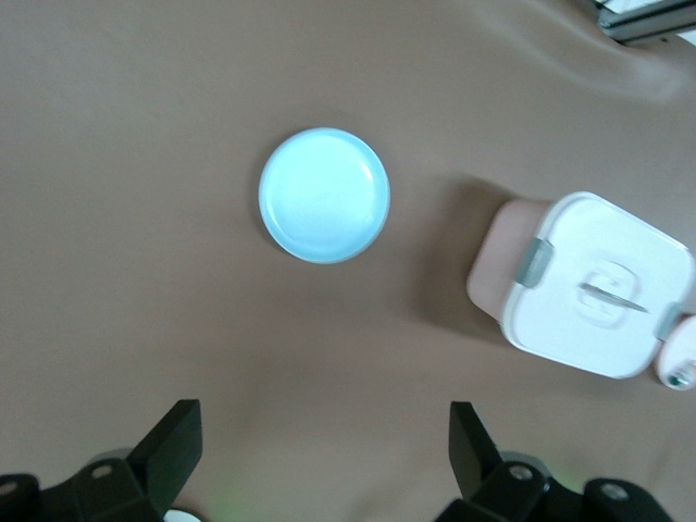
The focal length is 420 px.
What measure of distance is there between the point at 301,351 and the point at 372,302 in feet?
0.443

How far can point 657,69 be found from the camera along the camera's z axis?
734 mm

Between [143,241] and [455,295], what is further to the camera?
[455,295]

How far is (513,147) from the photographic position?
0.684m

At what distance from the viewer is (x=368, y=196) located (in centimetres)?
62.1

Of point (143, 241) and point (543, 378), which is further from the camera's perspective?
point (543, 378)

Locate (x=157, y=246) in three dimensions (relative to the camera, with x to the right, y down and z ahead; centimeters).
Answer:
(-25.5, -2.5, 55.1)

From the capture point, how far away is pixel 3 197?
0.484 metres

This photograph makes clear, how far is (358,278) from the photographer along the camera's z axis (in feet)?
2.156

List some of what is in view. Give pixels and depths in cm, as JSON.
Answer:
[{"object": "blue plate", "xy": [324, 196], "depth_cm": 60.2}, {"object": "box", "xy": [593, 285], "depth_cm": 61.0}]

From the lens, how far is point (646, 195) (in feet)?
2.645

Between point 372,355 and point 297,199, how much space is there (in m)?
0.287

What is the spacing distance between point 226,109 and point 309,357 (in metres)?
0.379

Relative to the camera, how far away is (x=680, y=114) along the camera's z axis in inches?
30.71

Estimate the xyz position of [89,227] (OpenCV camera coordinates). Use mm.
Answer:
(-326, -47, 521)

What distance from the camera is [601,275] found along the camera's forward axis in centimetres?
61.2

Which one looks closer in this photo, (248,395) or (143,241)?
(143,241)

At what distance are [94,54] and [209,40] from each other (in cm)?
12.9
